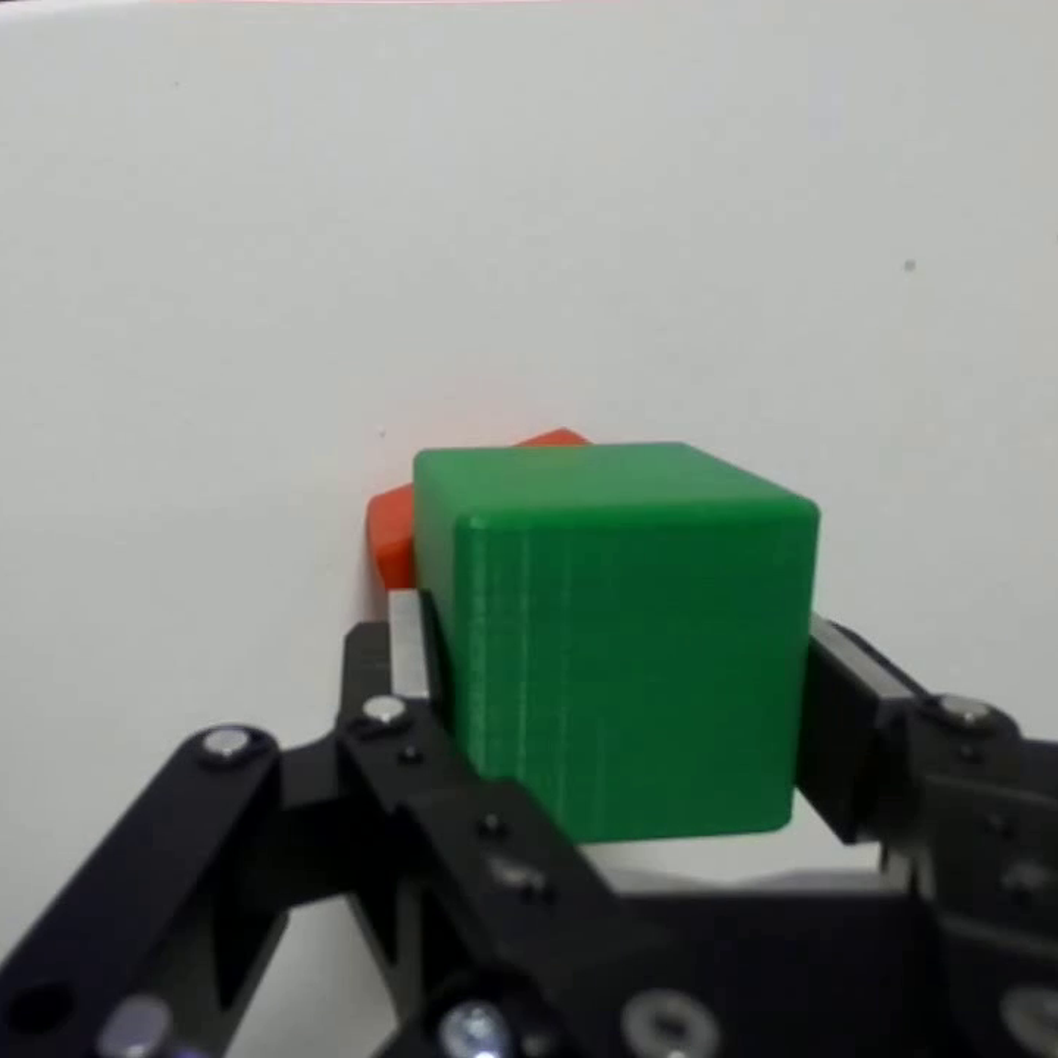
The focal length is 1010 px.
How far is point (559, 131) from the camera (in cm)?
21.7
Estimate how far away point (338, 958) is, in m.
0.263
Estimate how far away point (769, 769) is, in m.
0.149
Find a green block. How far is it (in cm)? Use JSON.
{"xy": [614, 556], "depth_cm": 14.0}
